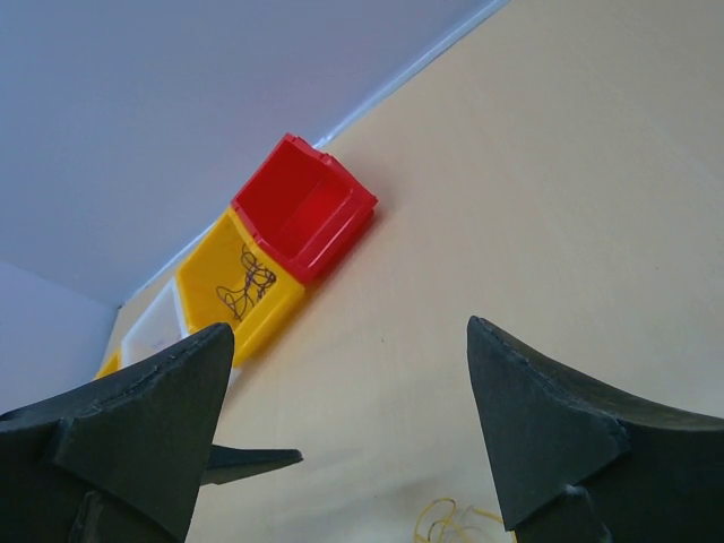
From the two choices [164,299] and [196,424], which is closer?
[196,424]

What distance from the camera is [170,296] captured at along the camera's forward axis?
0.590 metres

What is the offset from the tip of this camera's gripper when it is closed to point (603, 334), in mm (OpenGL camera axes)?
(157, -19, -132)

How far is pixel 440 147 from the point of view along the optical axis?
48.2cm

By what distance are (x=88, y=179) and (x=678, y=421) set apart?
33.06 inches

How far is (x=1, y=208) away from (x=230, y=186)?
15.36 inches

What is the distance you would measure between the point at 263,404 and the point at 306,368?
6.6cm

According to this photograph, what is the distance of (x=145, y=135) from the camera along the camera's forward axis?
0.671 metres

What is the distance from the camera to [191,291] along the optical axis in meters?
0.558

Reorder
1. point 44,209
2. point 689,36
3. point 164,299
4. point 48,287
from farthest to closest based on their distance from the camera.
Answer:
point 48,287 > point 44,209 > point 164,299 > point 689,36

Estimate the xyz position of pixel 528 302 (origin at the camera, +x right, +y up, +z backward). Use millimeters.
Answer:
(120, -20, -326)

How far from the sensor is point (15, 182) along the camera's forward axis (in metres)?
0.714

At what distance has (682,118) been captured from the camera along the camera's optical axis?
1.039 feet

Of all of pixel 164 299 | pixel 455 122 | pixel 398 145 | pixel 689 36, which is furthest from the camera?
pixel 164 299

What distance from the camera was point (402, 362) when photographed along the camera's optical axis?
37.6cm

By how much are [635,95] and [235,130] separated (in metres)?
0.531

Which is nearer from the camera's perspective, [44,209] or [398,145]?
[398,145]

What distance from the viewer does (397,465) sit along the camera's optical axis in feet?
1.089

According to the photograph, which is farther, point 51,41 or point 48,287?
point 48,287

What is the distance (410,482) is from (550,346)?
0.138 meters

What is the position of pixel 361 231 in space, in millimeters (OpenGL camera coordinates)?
(-3, 49, -503)

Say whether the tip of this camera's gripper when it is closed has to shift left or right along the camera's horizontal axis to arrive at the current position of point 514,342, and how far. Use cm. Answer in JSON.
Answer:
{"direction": "right", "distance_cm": 4.5}

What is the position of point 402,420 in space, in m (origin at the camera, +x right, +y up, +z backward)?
(0.030, -0.114, -0.349)

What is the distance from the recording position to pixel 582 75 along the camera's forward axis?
15.75 inches

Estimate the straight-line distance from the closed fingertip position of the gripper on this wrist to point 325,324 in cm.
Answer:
32.0

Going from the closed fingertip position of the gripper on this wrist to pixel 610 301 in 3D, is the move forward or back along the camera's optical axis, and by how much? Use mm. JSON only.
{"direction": "forward", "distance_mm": 139}

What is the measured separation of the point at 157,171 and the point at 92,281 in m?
0.334
